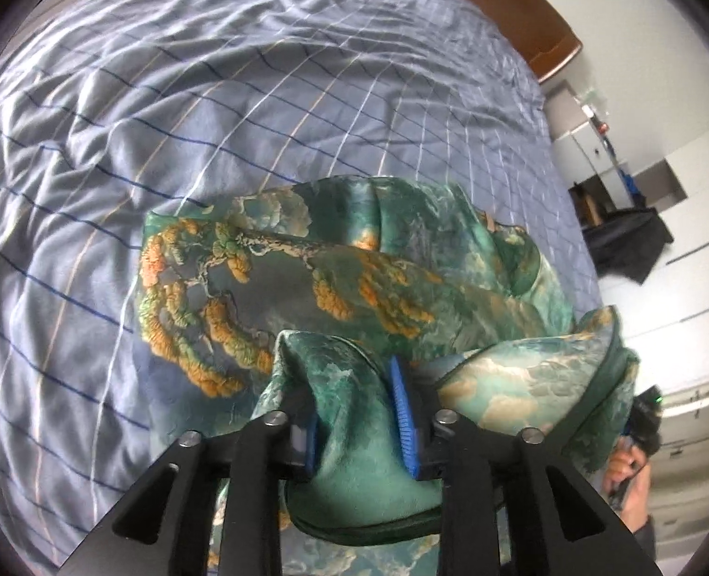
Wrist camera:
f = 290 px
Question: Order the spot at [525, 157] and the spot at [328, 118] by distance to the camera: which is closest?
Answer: The spot at [328, 118].

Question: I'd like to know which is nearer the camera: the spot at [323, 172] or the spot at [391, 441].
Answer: The spot at [391, 441].

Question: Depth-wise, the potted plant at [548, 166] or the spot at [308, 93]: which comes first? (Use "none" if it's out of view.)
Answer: none

